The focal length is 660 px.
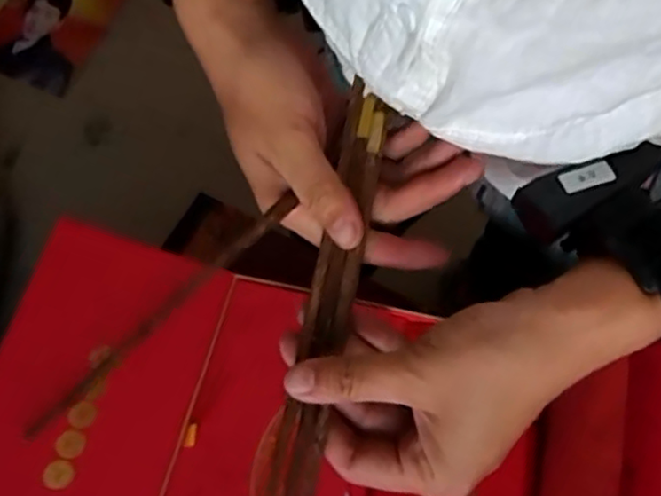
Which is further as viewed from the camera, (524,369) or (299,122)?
(299,122)

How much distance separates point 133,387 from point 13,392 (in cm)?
8.4

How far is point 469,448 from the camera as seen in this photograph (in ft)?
0.906

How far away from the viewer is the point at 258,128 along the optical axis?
12.36 inches

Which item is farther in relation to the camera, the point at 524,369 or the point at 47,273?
the point at 47,273

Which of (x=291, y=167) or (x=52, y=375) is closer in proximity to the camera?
(x=291, y=167)

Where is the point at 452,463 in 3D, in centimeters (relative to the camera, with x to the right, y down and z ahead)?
(5.3, 9.2, 27.9)

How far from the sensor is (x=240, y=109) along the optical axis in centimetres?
31.9

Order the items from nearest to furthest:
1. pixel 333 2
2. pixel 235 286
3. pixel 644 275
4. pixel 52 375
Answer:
pixel 644 275, pixel 333 2, pixel 52 375, pixel 235 286

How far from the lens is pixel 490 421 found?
271 mm

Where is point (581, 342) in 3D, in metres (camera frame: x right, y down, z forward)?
(0.104, 0.039, 0.262)

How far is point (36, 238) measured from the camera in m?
1.394

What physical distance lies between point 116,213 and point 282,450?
1.202 m

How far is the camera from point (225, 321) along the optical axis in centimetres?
59.2

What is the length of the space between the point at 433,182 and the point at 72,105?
4.571ft

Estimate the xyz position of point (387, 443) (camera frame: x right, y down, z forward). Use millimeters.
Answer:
(27, 88, 300)

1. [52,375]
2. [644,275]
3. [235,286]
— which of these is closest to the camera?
[644,275]

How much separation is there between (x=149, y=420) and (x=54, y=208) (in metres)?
0.997

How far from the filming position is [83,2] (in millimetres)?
1627

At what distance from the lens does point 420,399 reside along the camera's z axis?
27.8 centimetres

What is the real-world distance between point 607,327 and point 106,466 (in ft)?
1.381

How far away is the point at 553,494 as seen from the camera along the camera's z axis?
16.77 inches

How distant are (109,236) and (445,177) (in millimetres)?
353
